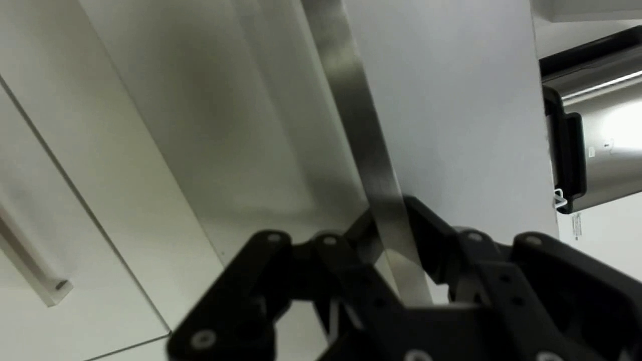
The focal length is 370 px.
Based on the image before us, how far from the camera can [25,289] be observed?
458mm

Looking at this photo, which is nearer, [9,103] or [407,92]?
[407,92]

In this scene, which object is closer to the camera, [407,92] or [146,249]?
[407,92]

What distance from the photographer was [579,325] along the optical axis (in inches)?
4.00

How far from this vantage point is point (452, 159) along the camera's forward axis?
0.17 m

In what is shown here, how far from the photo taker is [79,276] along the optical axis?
1.484ft

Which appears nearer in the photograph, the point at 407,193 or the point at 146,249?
the point at 407,193

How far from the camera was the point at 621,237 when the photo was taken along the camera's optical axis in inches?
47.81

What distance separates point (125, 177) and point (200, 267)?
0.452 ft

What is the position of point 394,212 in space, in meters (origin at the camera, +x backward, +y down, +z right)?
(-0.145, 0.012, 0.028)

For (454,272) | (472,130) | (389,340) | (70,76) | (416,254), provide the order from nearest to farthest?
(389,340)
(454,272)
(416,254)
(472,130)
(70,76)

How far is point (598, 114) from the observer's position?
0.85m

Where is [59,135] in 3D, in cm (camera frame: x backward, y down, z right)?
(-38.8, -4.9, -27.8)

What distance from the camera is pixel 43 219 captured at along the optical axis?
1.387ft

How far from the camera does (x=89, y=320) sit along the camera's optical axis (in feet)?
1.57

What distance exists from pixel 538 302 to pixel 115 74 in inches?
15.93

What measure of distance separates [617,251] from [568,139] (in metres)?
0.64

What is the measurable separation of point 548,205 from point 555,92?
0.80m

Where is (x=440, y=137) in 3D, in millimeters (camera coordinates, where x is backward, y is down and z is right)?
(-167, -20, 53)

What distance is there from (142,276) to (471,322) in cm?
45.5

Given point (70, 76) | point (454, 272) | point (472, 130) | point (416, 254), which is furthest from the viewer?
point (70, 76)

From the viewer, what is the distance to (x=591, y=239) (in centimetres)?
121.0

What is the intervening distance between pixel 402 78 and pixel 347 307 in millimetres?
103
